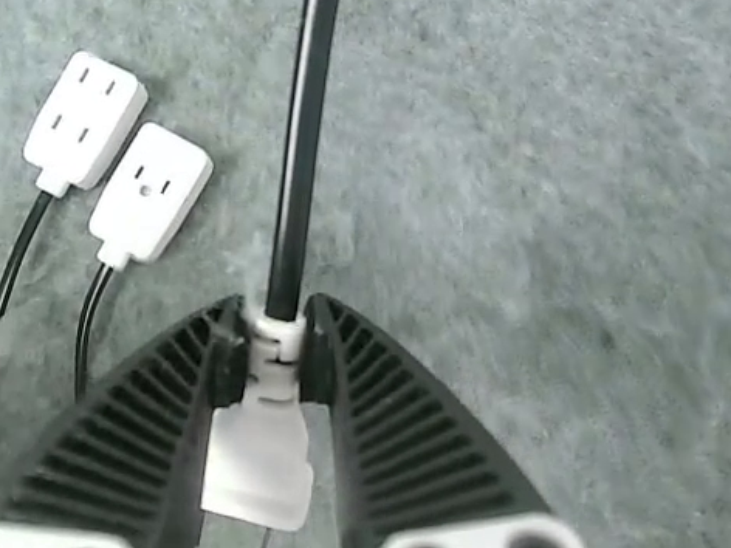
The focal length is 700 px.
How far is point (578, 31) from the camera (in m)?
0.292
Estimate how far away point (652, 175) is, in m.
0.287
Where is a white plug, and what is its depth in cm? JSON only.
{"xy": [257, 455], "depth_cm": 12.6}
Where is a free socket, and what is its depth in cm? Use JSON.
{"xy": [152, 195], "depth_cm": 27.4}
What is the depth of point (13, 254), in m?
0.284
